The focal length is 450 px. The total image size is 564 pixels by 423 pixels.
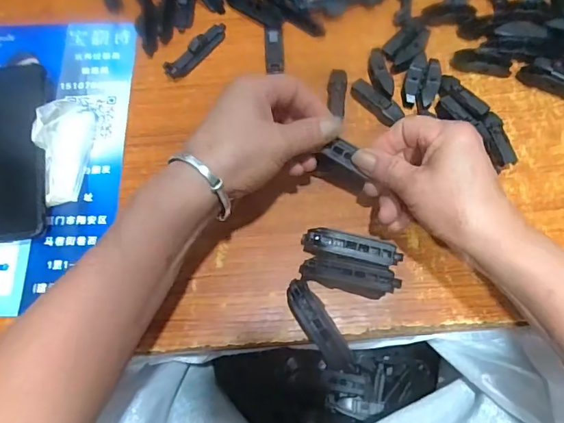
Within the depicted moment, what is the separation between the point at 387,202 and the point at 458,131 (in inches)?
2.80

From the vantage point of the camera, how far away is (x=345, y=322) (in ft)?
1.148

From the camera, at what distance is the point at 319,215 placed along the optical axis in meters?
0.381

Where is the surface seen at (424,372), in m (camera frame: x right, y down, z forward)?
(0.149, 0.168, 0.470)

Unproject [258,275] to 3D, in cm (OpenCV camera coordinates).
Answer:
(-1.9, 5.2, 36.4)

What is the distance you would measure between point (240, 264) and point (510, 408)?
25.2 centimetres

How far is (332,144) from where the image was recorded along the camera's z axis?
34.9 cm

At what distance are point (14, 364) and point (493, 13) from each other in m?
0.479

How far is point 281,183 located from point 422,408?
0.782 ft

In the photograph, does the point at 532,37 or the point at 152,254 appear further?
the point at 532,37

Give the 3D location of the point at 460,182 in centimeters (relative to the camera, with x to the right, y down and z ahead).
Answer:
(11.4, -1.8, 28.6)

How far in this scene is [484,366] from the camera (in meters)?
0.393

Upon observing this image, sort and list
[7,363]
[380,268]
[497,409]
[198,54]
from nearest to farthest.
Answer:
[7,363] < [380,268] < [497,409] < [198,54]

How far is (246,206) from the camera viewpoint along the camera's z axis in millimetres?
379

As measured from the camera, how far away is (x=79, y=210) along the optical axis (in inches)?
15.26

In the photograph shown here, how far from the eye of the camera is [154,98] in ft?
1.389

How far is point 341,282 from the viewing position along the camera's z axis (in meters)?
0.344

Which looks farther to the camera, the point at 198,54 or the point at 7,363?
the point at 198,54

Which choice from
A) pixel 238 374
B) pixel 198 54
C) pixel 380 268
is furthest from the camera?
pixel 238 374

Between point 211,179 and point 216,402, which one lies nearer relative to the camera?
point 211,179

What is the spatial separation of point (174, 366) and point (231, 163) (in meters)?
0.239

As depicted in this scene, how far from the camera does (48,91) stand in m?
0.426

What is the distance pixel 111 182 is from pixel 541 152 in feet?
1.234
